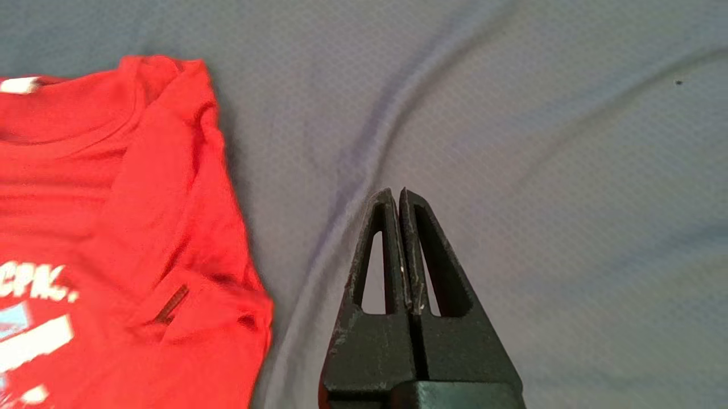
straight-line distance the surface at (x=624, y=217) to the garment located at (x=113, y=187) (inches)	16.4
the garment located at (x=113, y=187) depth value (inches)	11.5
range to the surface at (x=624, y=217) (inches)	11.8
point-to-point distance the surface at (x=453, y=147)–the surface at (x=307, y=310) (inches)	7.0
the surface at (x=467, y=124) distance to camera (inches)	12.2
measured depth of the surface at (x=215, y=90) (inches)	12.6
